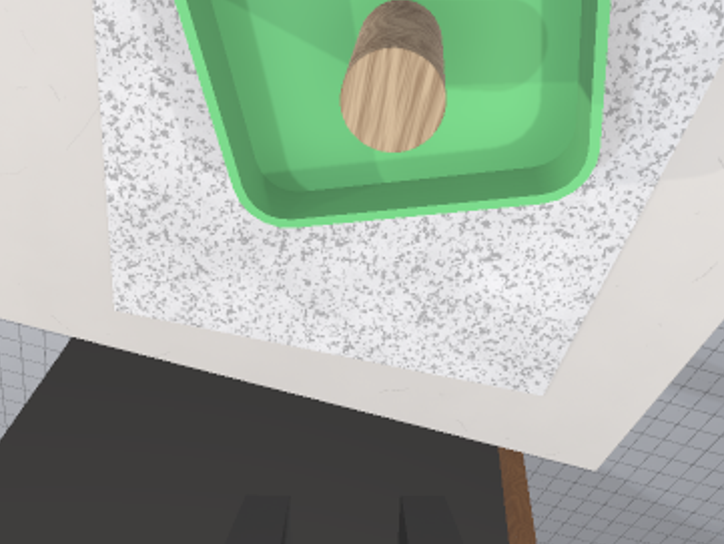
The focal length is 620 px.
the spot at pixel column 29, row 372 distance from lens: 1.415 m
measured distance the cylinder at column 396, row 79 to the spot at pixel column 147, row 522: 0.512 m
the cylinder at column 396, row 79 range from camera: 0.264 m
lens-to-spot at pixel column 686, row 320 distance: 0.435 m
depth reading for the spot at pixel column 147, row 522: 0.593 m
